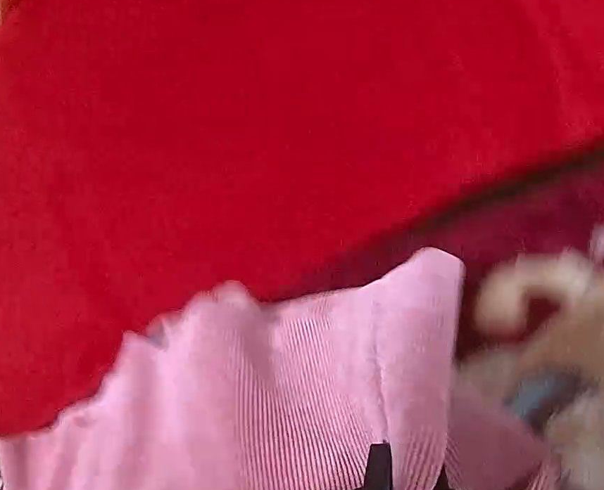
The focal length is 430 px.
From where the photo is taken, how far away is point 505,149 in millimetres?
215

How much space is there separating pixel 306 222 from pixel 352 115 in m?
0.072

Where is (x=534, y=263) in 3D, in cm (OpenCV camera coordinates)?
(9.6, 0.5, 16.1)

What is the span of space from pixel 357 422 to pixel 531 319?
0.078 metres

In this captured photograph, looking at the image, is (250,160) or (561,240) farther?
(250,160)

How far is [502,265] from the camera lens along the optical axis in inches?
6.71

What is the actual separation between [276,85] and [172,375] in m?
0.183

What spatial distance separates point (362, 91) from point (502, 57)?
3.30 inches

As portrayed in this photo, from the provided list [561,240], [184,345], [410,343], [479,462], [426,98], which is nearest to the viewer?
[479,462]

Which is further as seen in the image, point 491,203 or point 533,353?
point 491,203

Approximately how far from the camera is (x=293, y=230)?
0.274 meters

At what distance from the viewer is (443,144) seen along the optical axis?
230mm

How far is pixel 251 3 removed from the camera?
261mm

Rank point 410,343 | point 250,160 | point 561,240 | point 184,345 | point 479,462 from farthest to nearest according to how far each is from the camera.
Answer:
point 250,160 > point 184,345 > point 561,240 > point 410,343 > point 479,462

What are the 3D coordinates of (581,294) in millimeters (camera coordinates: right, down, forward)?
(105, 15, 138)

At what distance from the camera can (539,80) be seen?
201 millimetres

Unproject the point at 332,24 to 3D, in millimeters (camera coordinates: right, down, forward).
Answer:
(11, -140, 245)

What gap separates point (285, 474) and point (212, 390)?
5.1 cm

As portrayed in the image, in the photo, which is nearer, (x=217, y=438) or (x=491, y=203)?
(x=217, y=438)

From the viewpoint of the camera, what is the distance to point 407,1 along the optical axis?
22.5cm

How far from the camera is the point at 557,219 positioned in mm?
169

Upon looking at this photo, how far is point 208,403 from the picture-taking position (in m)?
0.159

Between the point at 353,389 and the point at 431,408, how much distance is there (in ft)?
0.106
